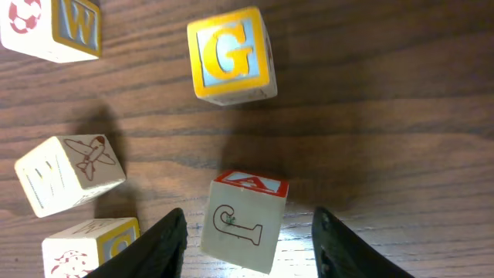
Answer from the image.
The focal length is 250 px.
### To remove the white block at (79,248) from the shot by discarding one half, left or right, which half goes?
Left.

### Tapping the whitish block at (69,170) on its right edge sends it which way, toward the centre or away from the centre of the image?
Away from the centre.

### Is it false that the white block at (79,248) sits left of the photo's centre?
No.

